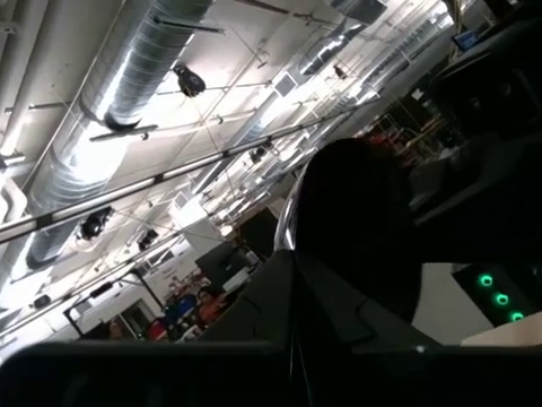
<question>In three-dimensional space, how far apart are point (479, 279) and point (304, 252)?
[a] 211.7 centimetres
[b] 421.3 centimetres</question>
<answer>a</answer>
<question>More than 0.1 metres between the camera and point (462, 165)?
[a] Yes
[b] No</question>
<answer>a</answer>
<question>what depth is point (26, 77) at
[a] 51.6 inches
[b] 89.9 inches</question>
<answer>b</answer>
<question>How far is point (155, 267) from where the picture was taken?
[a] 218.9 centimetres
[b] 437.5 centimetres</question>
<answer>b</answer>
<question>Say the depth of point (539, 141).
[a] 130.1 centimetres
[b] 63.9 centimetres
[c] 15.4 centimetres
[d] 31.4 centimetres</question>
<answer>c</answer>
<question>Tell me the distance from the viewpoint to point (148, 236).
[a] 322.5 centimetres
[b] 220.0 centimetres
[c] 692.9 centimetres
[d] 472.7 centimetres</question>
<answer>d</answer>
